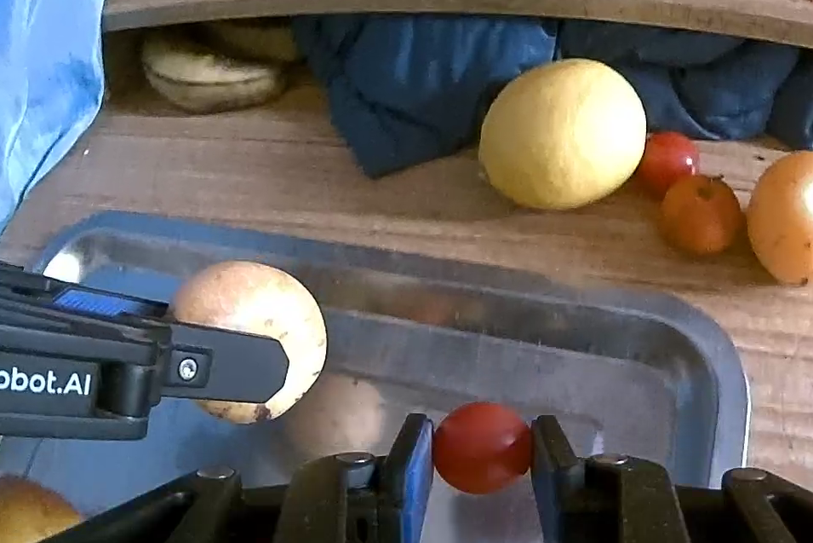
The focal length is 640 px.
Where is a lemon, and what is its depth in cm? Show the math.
Pixel: (561, 140)
Endpoints: (481, 162), (642, 108)
Apparent size = sqrt((642 - 481)^2 + (162 - 108)^2) = 170 px
Actual size ≈ 6.1 cm
Depth = focal length * actual size / apparent size = 640 * 6.1 / 170 = 23.0 cm
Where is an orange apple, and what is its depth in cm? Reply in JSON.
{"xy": [807, 205], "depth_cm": 19.5}
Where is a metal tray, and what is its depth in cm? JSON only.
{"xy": [642, 375], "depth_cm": 20.7}
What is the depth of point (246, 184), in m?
0.282
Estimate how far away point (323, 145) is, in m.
0.289
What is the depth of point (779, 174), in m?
0.203
